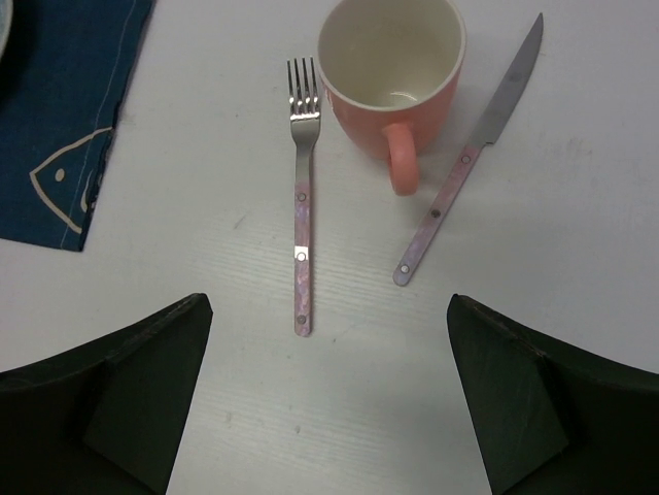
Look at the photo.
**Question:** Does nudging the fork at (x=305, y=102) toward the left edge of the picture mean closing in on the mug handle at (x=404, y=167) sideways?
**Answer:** no

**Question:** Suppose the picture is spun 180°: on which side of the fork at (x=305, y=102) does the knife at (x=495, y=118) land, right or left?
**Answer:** left

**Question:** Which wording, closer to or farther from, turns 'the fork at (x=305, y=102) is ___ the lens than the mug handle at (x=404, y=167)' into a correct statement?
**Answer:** farther from

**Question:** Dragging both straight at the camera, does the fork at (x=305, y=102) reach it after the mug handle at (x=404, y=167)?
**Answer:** yes

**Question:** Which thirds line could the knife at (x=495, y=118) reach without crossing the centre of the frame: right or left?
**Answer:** right

